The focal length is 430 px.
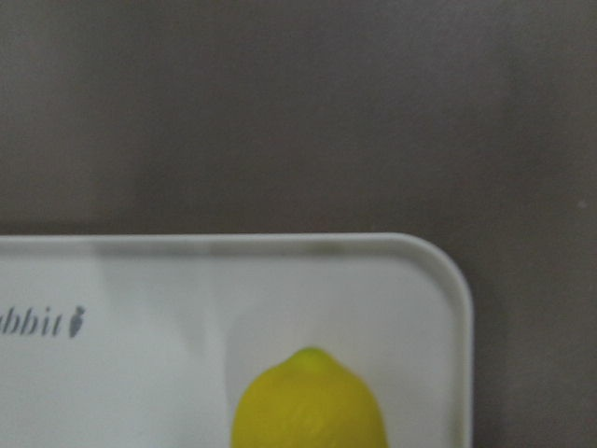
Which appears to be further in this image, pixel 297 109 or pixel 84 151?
pixel 84 151

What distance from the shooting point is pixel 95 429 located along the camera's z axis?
0.749 feet

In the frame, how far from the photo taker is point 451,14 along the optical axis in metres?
0.20

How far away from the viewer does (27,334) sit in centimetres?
23.7

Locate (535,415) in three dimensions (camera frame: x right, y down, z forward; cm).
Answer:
(10.4, 8.5, 18.9)

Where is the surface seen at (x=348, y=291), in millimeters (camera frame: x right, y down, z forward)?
(23, 33, 203)

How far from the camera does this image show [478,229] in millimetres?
194

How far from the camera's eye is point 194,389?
21.9cm

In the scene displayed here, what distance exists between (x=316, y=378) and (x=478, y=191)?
0.355ft

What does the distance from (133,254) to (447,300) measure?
0.515 feet

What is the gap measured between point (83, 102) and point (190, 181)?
7.6cm

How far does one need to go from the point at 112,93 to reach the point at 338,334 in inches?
6.72

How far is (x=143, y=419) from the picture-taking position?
22.4 centimetres

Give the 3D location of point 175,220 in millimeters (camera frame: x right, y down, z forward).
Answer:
(-64, -1, 222)

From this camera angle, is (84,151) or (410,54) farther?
(84,151)

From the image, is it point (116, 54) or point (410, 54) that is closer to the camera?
point (410, 54)

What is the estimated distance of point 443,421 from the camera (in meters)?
0.19

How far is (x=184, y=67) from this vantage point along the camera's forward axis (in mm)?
221

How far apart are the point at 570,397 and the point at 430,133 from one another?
131mm

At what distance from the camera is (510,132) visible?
191 millimetres

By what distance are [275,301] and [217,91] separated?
109mm
